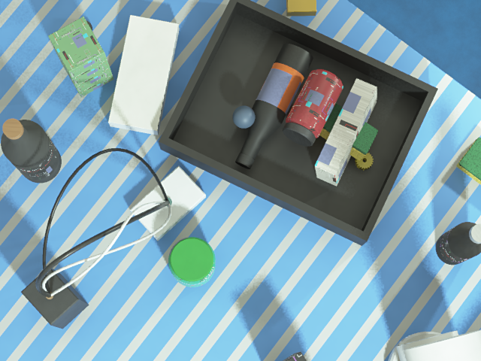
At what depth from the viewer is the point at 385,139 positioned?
215.7 centimetres

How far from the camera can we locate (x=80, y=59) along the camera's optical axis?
78.08 inches

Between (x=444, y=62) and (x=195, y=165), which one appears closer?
(x=195, y=165)

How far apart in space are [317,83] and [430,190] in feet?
0.951

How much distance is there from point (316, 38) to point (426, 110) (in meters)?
0.232

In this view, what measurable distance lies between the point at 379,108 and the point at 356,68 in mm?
84

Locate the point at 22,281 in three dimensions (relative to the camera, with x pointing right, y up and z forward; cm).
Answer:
(-38.5, -17.8, 210.6)

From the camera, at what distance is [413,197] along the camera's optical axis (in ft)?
7.036

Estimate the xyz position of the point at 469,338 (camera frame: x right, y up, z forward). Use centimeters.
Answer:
(28.5, -19.6, 148.7)

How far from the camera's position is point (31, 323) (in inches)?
82.46

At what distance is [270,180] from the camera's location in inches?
84.29

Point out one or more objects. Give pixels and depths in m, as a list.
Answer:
- box (346,131): 2.065 m
- gear (366,164): 2.131 m

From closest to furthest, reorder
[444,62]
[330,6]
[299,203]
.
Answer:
[299,203], [330,6], [444,62]

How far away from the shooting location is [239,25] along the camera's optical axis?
7.172ft

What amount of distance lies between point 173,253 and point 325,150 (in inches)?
12.45

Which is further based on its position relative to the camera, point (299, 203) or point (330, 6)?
point (330, 6)

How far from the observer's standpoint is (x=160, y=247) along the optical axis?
2.120 m

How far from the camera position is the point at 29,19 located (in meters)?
2.183
